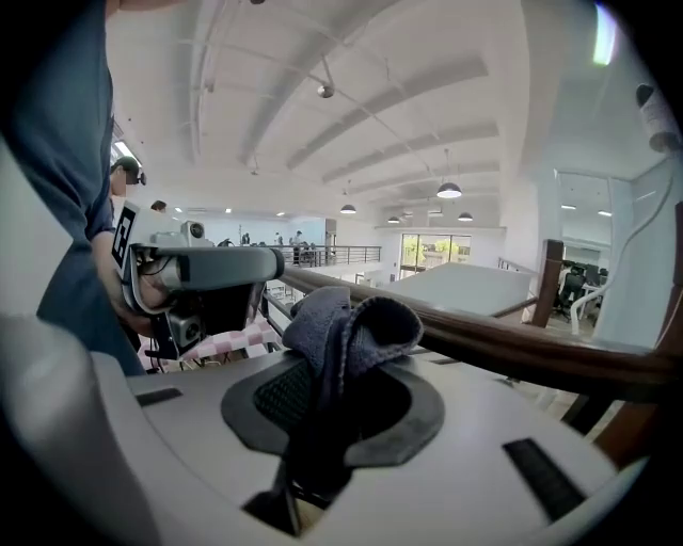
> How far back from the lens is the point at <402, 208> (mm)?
6369mm
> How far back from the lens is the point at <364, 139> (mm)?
3224mm
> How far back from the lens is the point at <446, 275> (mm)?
1461mm
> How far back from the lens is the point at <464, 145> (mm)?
2514mm
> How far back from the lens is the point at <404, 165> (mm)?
3997mm
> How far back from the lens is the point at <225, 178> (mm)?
3891mm
